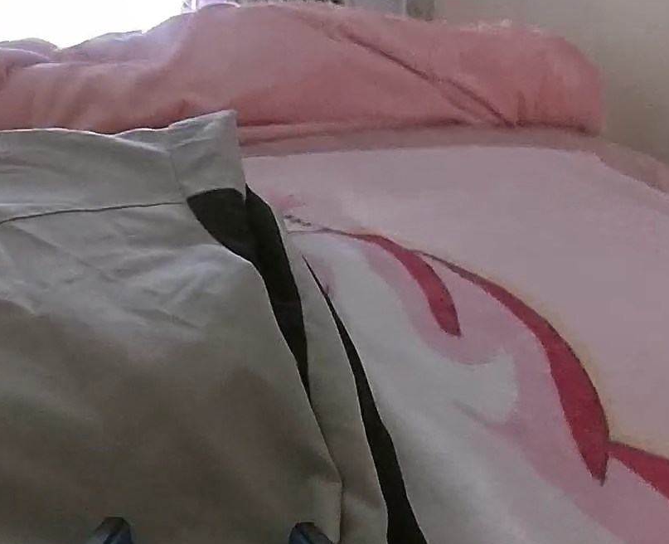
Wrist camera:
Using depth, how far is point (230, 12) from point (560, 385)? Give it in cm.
72 centimetres.
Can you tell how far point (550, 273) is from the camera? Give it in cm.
34 centimetres.
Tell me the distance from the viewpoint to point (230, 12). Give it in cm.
79 centimetres.
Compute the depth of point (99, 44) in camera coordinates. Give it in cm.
75 centimetres.
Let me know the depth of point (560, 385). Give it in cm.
25 centimetres.
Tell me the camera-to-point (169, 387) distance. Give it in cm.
15 centimetres.
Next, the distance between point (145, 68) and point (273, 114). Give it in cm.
17 centimetres.
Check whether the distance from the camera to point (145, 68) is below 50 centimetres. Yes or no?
No.
